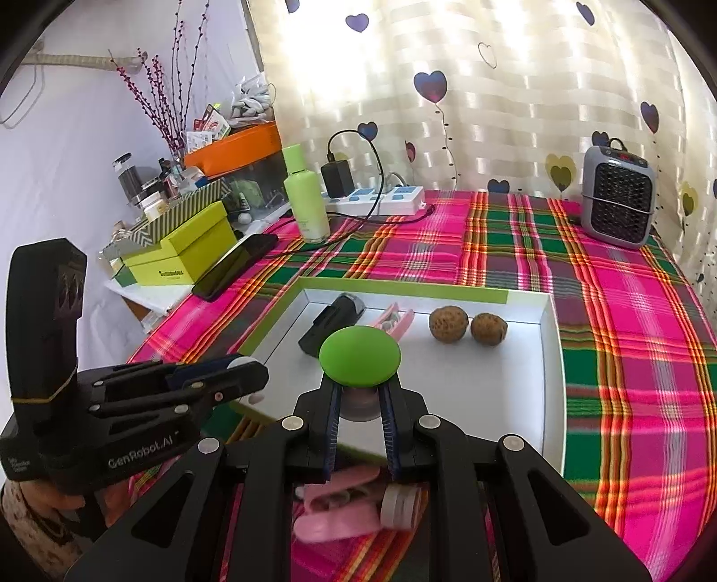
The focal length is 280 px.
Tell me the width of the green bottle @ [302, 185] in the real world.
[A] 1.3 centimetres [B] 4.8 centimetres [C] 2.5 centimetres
B
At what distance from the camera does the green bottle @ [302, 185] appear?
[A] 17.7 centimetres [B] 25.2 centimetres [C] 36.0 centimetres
C
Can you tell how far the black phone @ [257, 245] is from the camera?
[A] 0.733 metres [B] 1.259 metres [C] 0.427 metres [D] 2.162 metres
C
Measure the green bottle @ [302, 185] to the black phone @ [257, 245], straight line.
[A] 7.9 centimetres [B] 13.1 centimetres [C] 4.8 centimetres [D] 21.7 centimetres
B
